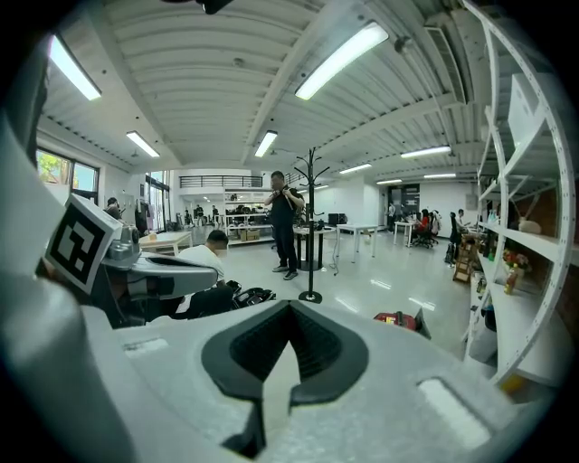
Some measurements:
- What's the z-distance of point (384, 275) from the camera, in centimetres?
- 202.2 centimetres
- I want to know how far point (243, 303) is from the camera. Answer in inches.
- 54.9 inches
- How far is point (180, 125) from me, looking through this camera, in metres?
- 1.812 metres
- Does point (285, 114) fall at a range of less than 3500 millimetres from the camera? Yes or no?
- Yes
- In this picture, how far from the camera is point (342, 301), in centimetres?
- 149.3 centimetres
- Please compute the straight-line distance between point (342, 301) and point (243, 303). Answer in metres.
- 1.154 metres
